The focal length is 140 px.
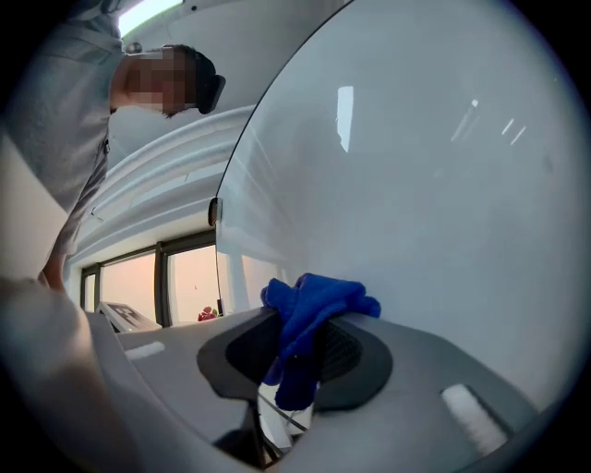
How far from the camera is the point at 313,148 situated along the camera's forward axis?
6.82 inches

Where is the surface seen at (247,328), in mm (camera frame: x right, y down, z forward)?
(-26, 49, 66)

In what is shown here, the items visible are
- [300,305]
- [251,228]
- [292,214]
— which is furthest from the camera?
[251,228]

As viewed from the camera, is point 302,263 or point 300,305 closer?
point 300,305

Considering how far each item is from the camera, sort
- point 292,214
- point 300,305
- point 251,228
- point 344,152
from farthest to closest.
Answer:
point 251,228 > point 292,214 > point 344,152 > point 300,305

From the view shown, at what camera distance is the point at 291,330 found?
0.087 metres

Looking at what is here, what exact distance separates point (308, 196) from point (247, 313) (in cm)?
14.9

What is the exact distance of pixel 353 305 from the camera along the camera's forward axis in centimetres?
9.1

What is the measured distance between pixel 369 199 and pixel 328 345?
12.4 cm

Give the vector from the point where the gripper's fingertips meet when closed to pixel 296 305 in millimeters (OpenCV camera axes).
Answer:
(8, -6, -16)

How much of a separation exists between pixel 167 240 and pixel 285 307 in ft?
5.430

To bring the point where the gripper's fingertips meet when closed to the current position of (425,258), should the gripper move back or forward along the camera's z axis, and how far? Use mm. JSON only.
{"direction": "back", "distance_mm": 23}

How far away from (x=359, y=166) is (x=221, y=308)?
69.7 centimetres

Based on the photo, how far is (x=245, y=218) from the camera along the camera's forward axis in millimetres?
350

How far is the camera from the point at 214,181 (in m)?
1.000

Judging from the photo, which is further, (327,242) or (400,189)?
(327,242)

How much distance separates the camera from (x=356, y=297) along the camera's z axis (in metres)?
0.091

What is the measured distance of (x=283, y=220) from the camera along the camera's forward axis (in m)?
0.218

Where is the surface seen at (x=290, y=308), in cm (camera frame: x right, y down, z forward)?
(-0.3, 4.9, 9.2)

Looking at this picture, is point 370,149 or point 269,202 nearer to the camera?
point 370,149

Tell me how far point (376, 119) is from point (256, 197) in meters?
0.265

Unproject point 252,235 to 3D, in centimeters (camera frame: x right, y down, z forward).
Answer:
(-9.7, -0.6, 30.8)

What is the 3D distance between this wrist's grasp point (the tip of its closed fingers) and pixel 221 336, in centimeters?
5.9

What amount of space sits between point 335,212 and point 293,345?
12.9 centimetres

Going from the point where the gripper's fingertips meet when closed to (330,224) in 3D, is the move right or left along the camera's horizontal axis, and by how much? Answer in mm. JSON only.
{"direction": "right", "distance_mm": 46}

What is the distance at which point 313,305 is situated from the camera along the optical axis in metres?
0.085

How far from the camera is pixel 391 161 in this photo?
10.0 centimetres
